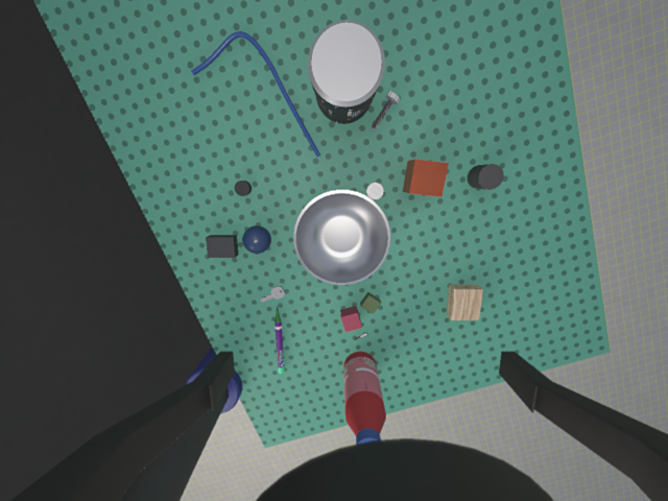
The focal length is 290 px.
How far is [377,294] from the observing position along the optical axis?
45.3 centimetres

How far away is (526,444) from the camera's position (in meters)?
1.434

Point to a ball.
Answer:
(257, 239)

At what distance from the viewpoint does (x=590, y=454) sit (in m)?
1.444

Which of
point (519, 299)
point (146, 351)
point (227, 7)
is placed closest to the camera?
point (227, 7)

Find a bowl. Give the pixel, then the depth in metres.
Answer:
(341, 237), 0.427 metres

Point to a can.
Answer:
(346, 70)

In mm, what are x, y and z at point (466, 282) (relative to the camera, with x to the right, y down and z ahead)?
(201, 49, 445)

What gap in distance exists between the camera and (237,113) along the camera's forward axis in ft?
1.282

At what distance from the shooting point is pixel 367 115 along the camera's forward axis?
0.389 m

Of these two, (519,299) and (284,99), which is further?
(519,299)

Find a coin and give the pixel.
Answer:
(375, 191)

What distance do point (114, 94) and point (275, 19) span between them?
23.4 centimetres

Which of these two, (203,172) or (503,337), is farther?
(503,337)

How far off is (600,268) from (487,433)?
91.5 centimetres

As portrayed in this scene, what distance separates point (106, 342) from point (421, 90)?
2.323 ft

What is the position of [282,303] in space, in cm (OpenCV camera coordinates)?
(-8.1, 8.3, 45.9)

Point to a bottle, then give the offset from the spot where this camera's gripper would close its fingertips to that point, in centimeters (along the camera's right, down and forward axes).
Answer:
(363, 397), offset (2.6, 14.7, 26.4)

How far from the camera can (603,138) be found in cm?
108.1

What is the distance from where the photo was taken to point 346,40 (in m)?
0.272

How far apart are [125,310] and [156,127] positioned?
17.29 inches

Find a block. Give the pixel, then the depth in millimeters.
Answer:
[371, 303], 440 millimeters

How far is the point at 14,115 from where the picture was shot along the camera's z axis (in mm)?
545
